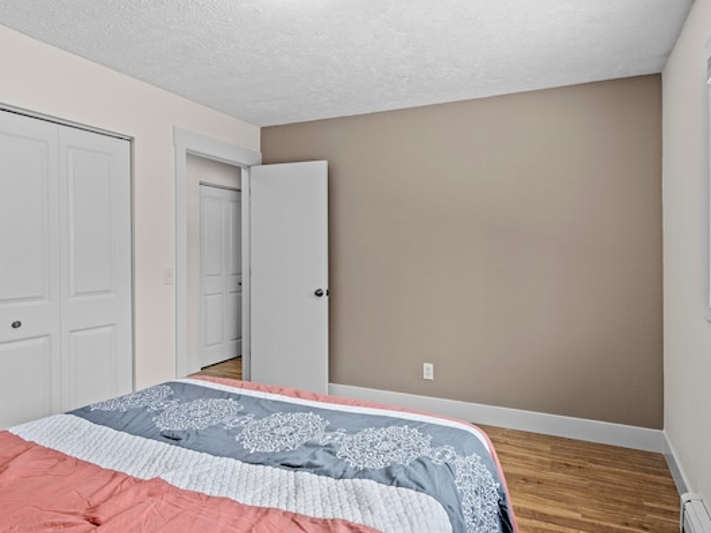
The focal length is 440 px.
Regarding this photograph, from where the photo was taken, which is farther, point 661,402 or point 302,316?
point 302,316

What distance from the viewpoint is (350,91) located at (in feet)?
10.3

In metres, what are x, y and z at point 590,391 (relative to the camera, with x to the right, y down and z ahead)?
(1.59, 0.85, 2.88)

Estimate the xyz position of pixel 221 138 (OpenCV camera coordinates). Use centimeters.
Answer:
(-110, -107, 372)

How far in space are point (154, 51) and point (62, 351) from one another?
1.83 meters

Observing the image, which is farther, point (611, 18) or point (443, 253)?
point (443, 253)

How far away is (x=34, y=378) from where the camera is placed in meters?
2.54

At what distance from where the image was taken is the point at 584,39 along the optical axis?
2.29m

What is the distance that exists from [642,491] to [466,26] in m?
2.58

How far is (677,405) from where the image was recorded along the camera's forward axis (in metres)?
2.30

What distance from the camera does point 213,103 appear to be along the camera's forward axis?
136 inches

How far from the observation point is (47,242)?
8.45 ft

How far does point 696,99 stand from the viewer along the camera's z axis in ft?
6.15

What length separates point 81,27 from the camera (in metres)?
2.34

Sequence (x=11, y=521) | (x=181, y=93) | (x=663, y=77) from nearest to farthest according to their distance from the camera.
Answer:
(x=11, y=521) → (x=663, y=77) → (x=181, y=93)

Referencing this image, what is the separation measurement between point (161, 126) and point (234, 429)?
96.3 inches

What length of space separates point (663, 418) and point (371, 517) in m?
2.53

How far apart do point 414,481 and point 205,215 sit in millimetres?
4341

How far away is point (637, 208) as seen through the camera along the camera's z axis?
273 centimetres

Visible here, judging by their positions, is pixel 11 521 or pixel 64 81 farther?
pixel 64 81

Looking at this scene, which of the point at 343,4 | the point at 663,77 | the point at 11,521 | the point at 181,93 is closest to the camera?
the point at 11,521

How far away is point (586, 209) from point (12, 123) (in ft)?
11.2

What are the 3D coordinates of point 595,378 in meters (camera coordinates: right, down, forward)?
(1.61, 0.75, 2.86)
